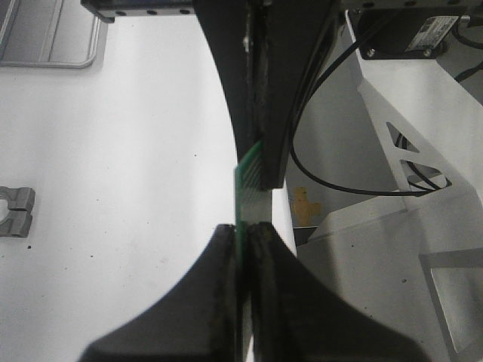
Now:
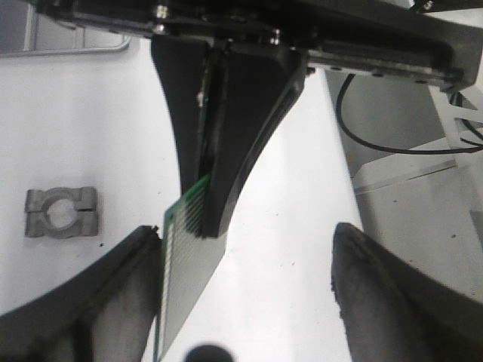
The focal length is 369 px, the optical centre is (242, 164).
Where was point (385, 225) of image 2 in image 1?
[342, 270]
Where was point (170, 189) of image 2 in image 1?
[110, 196]
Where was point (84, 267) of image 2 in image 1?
[9, 267]
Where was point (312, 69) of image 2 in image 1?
moved
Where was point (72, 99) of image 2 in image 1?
[26, 106]
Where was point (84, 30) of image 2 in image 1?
[49, 47]
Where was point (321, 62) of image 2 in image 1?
moved
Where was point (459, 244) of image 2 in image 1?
[409, 289]
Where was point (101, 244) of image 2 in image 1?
[29, 246]
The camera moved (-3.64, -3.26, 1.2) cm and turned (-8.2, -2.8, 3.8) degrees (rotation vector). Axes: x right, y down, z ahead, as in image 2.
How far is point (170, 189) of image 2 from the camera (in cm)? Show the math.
Same point in image 1: (110, 196)
Lens distortion: small
With the camera's turn undone = (110, 196) rotated by (8.2, 2.8, -3.8) degrees = (131, 151)
Parallax in x = 131 − 170 = -39 px
Pixels from centre = 131 − 242 = -111 px
Depth = (focal length × move right − pixels from centre × move ahead) / parallax = (369 × (-3.64) − (-111) × 1.2) / (-39) = (-1343.16 − (-133.2)) / (-39) = -1209.96 / (-39) = 31.0 cm
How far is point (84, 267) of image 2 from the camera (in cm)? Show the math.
Same point in image 1: (9, 267)
Lens distortion: small
With the camera's turn undone = (9, 267) rotated by (8.2, 2.8, -3.8) degrees = (45, 223)
Parallax in y = 223 − 267 = -44 px
Pixels from centre = 223 − 164 = 59 px
Depth = (focal length × move down − pixels from centre × move ahead) / parallax = (369 × (-3.26) − 59 × 1.2) / (-44) = (-1202.94 − 70.8) / (-44) = -1273.74 / (-44) = 28.9 cm
